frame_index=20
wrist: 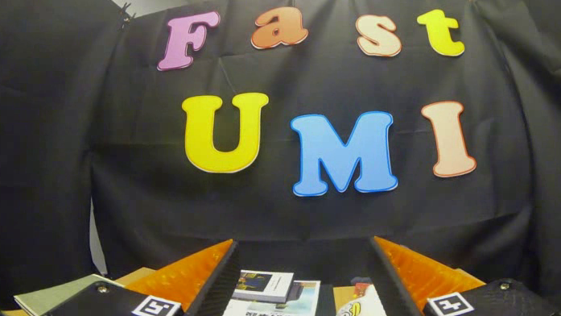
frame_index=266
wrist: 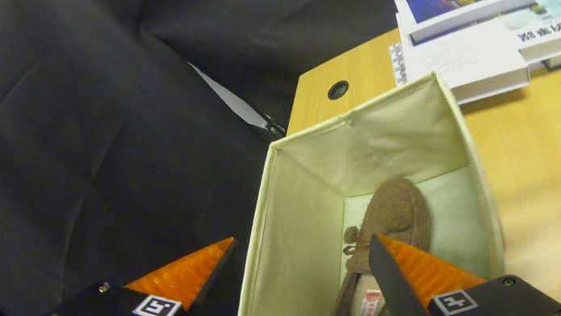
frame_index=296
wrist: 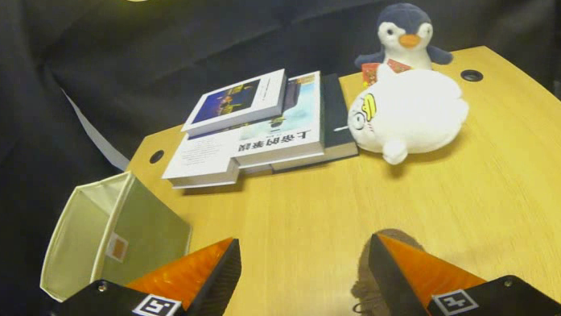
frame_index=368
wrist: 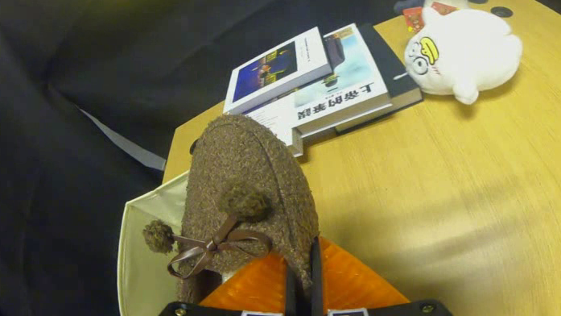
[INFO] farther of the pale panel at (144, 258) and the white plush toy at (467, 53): pale panel
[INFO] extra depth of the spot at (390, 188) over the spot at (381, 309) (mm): 284
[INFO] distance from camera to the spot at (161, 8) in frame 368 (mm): 567
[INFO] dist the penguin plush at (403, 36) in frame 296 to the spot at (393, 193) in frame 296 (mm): 299
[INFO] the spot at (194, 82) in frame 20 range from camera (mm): 1002
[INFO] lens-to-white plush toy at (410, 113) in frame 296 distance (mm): 341
